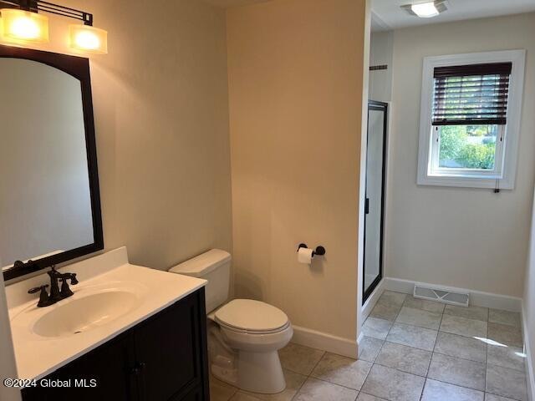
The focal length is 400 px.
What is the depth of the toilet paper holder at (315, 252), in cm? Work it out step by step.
Edges: (297, 248), (325, 252)
Physical size ≈ 19.6 cm
Apparent size = √((325 − 297)² + (252 − 248)²) = 28 px
Distance = focal length × physical size ÷ apparent size = 400 × 19.6 ÷ 28 = 280.0 cm
